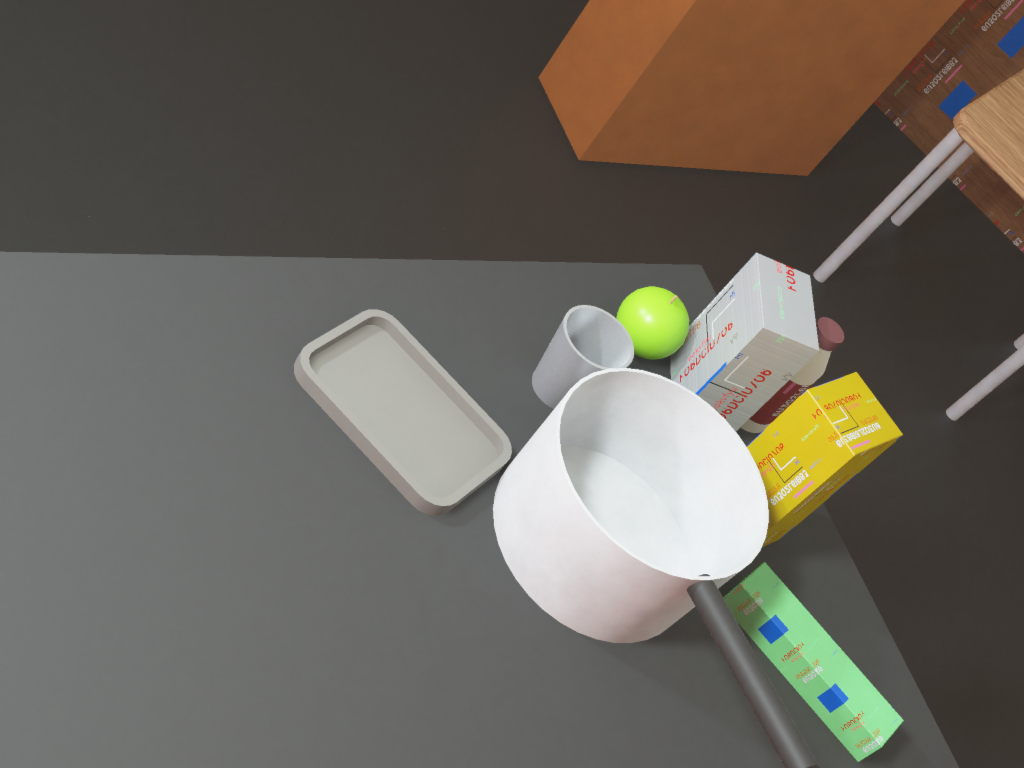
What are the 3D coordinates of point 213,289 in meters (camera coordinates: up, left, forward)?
(0.079, 0.248, 1.232)

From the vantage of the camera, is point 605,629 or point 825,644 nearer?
point 605,629

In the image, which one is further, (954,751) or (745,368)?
(954,751)

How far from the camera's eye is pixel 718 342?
1373 millimetres

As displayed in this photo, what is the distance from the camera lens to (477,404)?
1277 mm

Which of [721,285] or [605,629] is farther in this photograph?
[721,285]

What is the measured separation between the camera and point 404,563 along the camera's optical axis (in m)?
1.16

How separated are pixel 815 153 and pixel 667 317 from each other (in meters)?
1.86

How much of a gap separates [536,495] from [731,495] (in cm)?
19.5

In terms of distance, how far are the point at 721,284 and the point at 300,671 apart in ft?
6.23

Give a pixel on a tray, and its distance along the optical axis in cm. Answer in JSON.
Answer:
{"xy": [403, 410], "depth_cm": 125.0}

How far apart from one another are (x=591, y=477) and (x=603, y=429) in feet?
0.14

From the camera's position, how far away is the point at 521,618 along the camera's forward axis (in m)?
1.18

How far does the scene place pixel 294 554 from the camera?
111.8 cm

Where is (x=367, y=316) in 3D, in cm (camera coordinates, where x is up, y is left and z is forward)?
(5.8, 12.5, 127.6)

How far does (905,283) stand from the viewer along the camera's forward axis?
3.15m

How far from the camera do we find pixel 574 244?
106.11 inches

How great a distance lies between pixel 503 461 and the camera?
1.25 m
